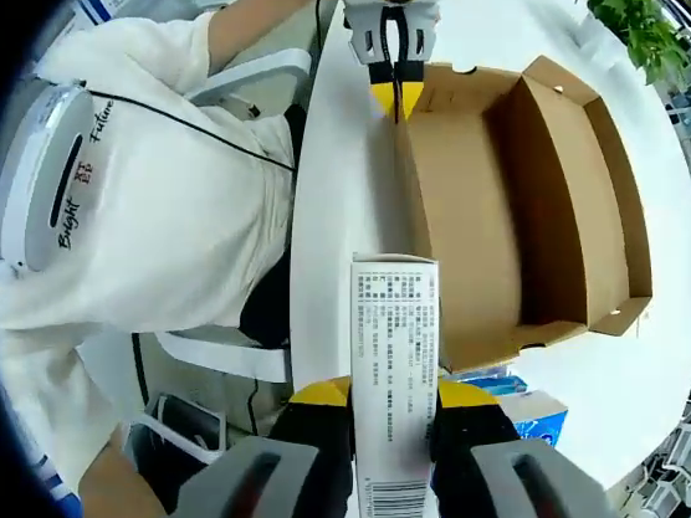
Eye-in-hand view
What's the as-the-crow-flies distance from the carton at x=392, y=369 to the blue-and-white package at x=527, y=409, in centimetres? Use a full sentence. Taking depth into account, the carton at x=392, y=369 and the blue-and-white package at x=527, y=409 are 16.7 centimetres apart.
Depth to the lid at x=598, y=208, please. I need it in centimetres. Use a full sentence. The camera sees the lid at x=598, y=208 at a depth of 18.9 centimetres.
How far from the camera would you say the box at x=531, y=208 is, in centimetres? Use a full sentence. Along the camera's viewing axis, the box at x=531, y=208 is 24.3 centimetres out.
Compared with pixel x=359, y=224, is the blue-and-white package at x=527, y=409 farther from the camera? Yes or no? no
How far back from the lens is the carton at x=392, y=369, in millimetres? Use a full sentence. Along the camera's viewing axis, the carton at x=392, y=369 is 75 millimetres out.
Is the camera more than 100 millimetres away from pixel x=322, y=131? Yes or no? yes
